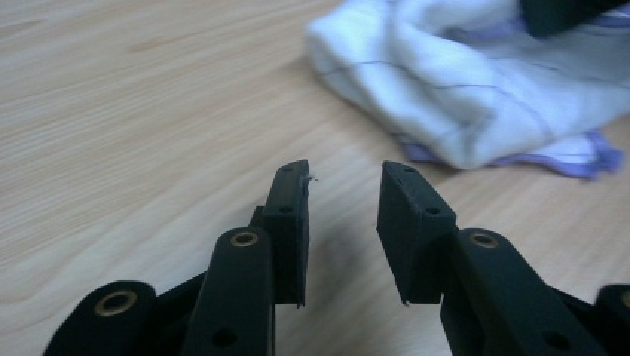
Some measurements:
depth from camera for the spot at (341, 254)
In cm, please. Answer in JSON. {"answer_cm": 11.8}
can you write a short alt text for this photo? an open black gripper over a pale wooden surface, with a crumpled piece of fabric nearby.
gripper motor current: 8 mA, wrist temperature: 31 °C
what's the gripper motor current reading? the gripper motor current is 8 mA.
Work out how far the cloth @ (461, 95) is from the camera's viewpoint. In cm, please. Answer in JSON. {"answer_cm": 11.6}
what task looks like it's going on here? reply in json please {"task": "possibly picking up or folding the cloth", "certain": false}
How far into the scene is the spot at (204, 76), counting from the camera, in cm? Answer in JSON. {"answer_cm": 16.3}
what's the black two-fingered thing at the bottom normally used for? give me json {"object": "gripper", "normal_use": "grasping and holding things"}
